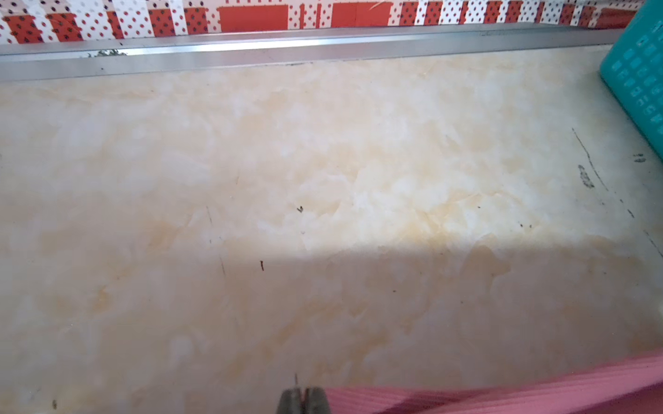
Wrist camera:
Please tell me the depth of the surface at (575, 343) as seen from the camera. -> 9.2 in, roughly.
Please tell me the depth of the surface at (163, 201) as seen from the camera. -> 8.0 in, roughly.
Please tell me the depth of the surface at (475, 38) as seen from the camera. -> 14.7 in, roughly.
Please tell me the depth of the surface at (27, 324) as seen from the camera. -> 6.0 in, roughly.
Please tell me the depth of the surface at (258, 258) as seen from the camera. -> 8.0 in, roughly.
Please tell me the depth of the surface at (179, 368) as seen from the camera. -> 6.5 in, roughly.
